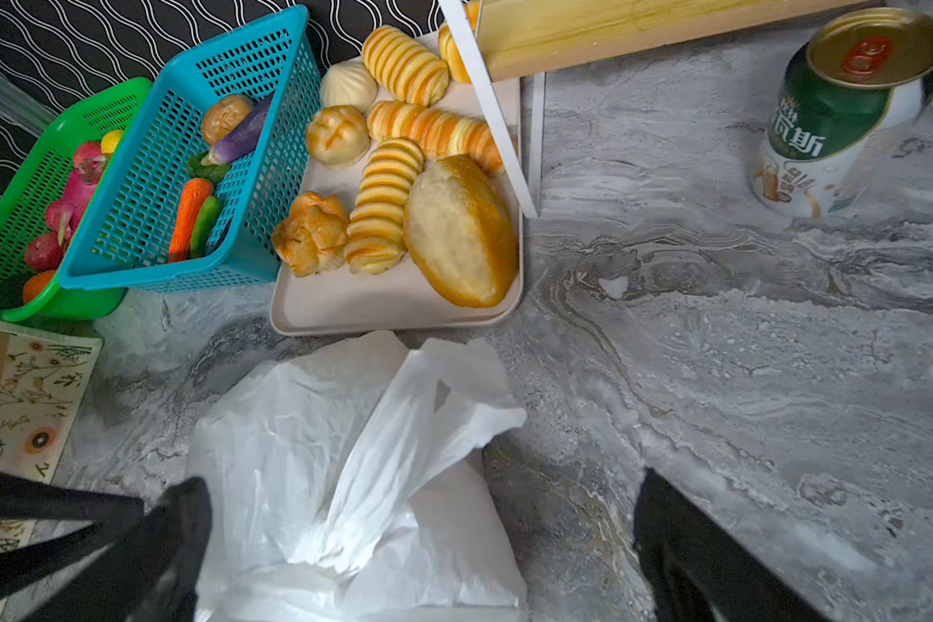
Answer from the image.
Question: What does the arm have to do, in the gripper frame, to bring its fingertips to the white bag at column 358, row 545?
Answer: left 2.6cm, down 9.6cm and forward 4.9cm

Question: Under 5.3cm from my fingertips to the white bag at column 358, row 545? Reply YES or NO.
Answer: NO

